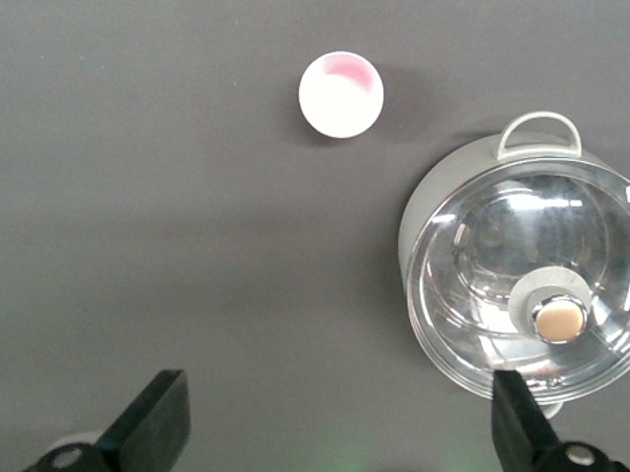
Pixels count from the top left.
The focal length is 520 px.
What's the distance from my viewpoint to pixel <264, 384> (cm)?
67.4 centimeters
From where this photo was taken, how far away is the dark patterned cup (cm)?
The camera can't see the dark patterned cup from here.
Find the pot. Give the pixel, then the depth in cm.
<538, 280>, 40.9 centimeters
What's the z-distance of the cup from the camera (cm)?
50.5 centimeters
